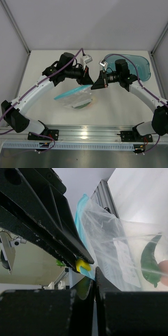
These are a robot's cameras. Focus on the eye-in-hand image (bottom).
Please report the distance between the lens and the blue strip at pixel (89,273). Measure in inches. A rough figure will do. 5 inches.
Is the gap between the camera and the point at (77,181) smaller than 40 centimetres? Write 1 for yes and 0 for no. 0
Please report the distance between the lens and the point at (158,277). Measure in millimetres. 335 millimetres.
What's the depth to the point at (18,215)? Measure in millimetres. 111 millimetres.
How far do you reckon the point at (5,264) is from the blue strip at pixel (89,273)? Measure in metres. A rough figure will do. 0.64 metres.
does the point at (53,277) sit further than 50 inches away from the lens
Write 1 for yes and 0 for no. 1
